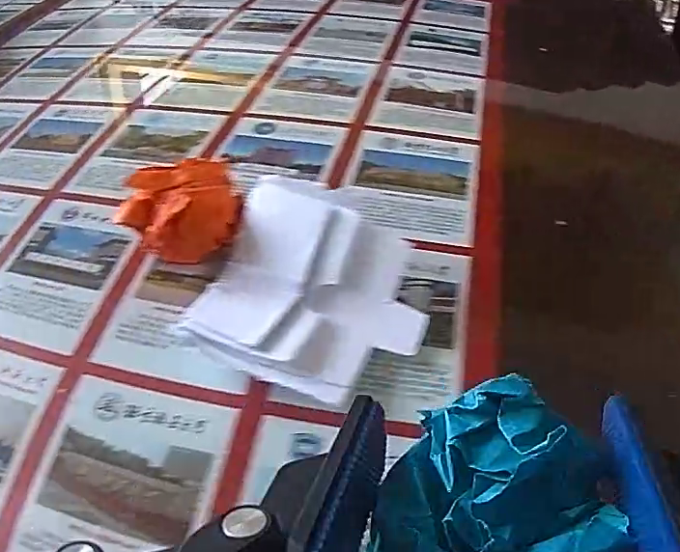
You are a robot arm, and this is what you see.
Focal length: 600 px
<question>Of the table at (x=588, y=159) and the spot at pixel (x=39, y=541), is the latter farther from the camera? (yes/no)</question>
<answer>no</answer>
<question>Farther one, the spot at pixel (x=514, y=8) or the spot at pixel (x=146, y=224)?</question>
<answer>the spot at pixel (x=514, y=8)</answer>
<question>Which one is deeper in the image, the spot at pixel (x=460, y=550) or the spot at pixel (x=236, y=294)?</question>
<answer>the spot at pixel (x=236, y=294)</answer>
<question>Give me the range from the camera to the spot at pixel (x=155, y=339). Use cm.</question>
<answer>25 cm</answer>
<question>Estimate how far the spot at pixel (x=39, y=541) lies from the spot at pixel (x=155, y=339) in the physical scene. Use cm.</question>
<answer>10 cm</answer>
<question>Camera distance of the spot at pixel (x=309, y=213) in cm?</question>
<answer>25 cm</answer>
